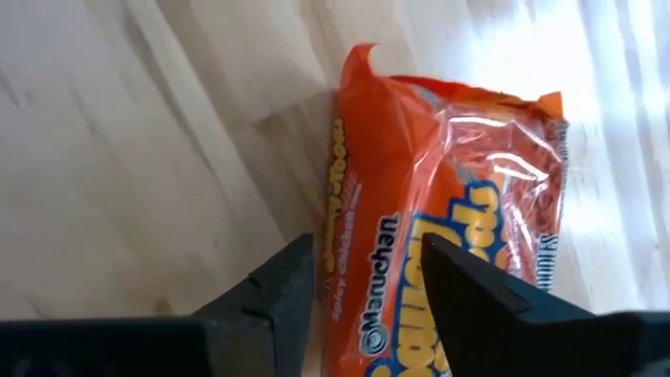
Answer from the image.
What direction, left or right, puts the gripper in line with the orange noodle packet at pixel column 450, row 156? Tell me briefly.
The answer is right.
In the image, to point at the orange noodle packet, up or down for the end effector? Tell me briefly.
Move the hand up.
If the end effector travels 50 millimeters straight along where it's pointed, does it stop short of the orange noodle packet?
No.
